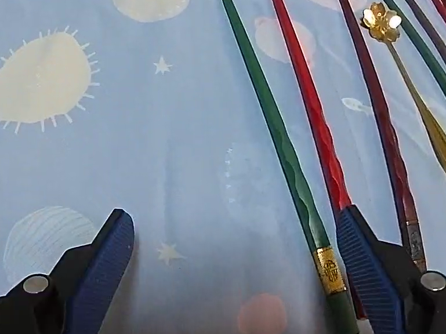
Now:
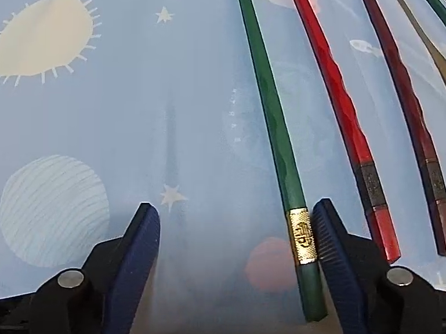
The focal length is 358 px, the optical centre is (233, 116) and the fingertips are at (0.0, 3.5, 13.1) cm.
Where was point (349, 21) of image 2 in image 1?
[342, 76]
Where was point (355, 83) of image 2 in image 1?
[345, 144]
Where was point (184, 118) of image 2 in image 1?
[181, 177]
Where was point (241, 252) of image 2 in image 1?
[233, 306]
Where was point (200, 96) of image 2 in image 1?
[197, 155]
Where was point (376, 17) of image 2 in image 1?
[368, 71]
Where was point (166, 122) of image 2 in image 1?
[164, 180]
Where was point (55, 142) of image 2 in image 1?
[57, 194]
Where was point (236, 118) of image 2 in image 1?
[231, 178]
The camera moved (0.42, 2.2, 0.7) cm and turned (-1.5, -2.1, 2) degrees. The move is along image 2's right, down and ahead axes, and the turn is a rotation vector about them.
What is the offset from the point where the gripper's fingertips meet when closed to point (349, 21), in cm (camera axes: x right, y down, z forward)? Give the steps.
Match in image 1: (342, 76)
Lens distortion: too large to triangulate
Depth ≈ 17.7 cm
Right of the camera ≈ 6.1 cm
Down from the camera ≈ -5.0 cm
From the fingertips = (right, down, depth) - fingertips = (6.1, -5.0, 17.7) - (0.0, 3.5, 13.1) = (6.1, -8.5, 4.6) cm
Is that point where the fingertips would close? no
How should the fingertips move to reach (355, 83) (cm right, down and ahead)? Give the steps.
Match in image 1: (345, 144)
Lens distortion: small
Corrected for the turn = (345, 144) rotated by (1.5, 2.1, -2) degrees = (360, 131)
Parallax in y = 131 - 83 = 48 px
Pixels from centre = 131 - 116 = 15 px
Depth = (focal length * move down - pixels from centre * move ahead) / parallax = (358 * 2.2 - 15 * 0.7) / 48 = (787.6 - 10.5) / 48 = 777.1 / 48 = 16.2 cm
Right of the camera ≈ 5.8 cm
Down from the camera ≈ -1.5 cm
From the fingertips = (right, down, depth) - fingertips = (5.8, -1.5, 16.2) - (0.0, 3.5, 13.1) = (5.8, -5.0, 3.1) cm
Is that point where the fingertips would close? no
